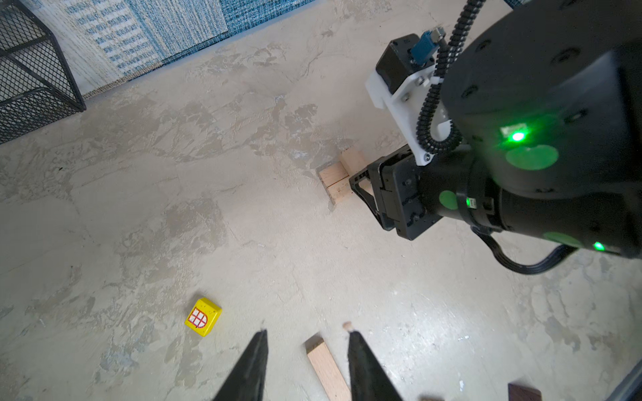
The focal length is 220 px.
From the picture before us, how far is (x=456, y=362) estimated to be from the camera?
28.3 cm

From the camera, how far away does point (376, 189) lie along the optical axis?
0.685 feet

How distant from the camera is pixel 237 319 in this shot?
28.6cm

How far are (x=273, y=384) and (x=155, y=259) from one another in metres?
0.211

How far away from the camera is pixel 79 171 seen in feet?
1.085

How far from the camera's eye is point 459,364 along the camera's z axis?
28.2 cm

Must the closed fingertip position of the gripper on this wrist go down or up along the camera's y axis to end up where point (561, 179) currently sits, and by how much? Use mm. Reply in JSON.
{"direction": "up", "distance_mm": 56}

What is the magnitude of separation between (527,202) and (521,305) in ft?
0.915

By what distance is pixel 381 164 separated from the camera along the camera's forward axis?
197 millimetres

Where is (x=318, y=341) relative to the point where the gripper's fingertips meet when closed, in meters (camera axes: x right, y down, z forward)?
(0.014, 0.123, 0.189)

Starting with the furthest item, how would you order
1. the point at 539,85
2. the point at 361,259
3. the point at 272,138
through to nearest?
the point at 272,138 → the point at 361,259 → the point at 539,85

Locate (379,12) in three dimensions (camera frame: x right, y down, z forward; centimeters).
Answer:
(14.1, -33.3, 44.2)

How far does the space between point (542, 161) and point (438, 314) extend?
275mm

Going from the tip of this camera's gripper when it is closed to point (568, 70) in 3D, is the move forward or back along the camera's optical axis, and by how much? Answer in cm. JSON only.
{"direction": "back", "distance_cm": 2.4}

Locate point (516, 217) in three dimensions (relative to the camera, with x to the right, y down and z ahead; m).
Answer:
(0.123, 0.013, 0.133)

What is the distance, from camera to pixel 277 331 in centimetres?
28.4

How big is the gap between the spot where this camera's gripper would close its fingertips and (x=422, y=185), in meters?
0.146

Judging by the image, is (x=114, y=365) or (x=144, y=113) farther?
(x=144, y=113)

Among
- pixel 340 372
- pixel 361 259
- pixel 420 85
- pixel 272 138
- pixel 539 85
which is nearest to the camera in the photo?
pixel 539 85

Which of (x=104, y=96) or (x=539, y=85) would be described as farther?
(x=104, y=96)

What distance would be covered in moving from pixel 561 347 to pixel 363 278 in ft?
0.877

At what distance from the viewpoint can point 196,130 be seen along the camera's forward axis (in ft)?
1.169

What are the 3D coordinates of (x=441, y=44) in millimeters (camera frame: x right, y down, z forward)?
(92, -95, 154)

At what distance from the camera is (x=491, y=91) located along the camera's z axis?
88 millimetres

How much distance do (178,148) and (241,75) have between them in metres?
0.158

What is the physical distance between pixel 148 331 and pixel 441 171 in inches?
14.29

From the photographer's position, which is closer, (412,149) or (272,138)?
(412,149)
